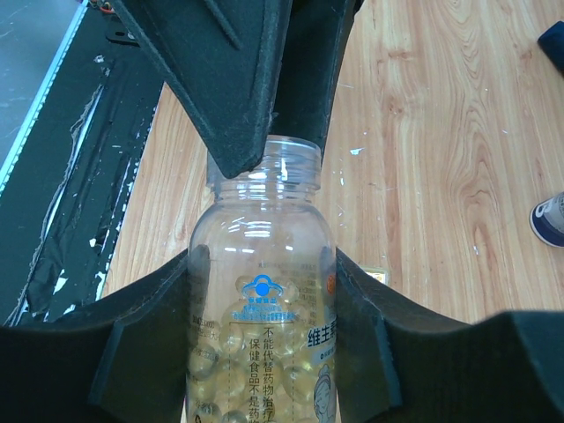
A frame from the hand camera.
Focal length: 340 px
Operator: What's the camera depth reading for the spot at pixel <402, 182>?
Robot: 36.9 cm.
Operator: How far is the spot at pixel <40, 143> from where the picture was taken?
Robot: 34.7 cm.
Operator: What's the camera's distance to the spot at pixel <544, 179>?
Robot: 38.7 cm.
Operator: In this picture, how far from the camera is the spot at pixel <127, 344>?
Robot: 7.2 cm.
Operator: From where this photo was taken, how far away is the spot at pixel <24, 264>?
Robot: 29.9 cm.
